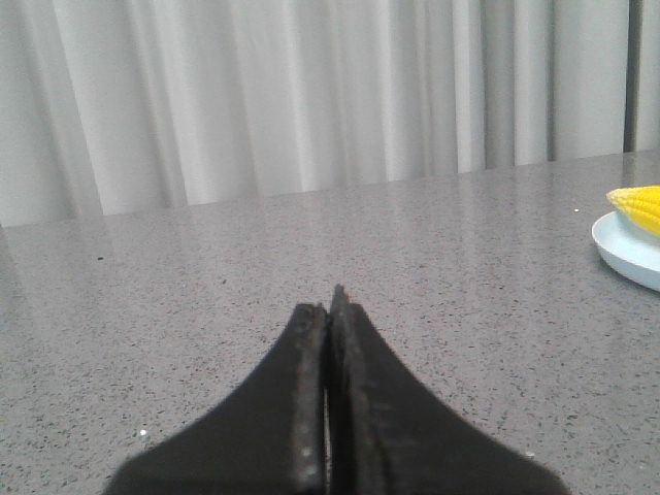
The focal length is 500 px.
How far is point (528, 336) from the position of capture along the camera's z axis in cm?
31.2

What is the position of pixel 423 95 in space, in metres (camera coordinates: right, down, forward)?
(0.135, -0.189, 0.743)

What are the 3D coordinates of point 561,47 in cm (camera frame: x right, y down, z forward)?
(33.4, -25.6, 73.9)

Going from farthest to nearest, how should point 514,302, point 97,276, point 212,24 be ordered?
point 212,24 → point 97,276 → point 514,302

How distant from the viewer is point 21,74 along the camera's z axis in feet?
2.317

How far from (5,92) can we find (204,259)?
1.389 ft

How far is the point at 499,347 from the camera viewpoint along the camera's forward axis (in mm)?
305

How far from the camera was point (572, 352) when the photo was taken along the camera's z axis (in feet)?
0.956

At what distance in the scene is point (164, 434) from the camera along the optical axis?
0.872 feet

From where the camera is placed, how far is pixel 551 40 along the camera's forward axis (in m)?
0.735

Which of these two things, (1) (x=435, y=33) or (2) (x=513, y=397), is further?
(1) (x=435, y=33)

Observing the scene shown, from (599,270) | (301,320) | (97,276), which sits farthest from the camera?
(97,276)

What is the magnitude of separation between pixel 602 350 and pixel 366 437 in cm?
27.0

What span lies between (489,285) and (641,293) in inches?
3.89

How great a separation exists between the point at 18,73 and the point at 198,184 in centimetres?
28.3

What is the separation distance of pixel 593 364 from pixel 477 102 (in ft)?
1.733

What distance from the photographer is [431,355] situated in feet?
1.002

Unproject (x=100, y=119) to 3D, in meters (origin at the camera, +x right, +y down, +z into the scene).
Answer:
(-0.323, -0.148, 0.714)

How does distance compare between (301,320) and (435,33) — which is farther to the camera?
(435,33)

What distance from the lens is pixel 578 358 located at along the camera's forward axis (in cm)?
28.6

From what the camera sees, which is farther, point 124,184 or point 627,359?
point 124,184

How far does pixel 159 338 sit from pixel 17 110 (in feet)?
1.722

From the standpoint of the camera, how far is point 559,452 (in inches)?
8.79
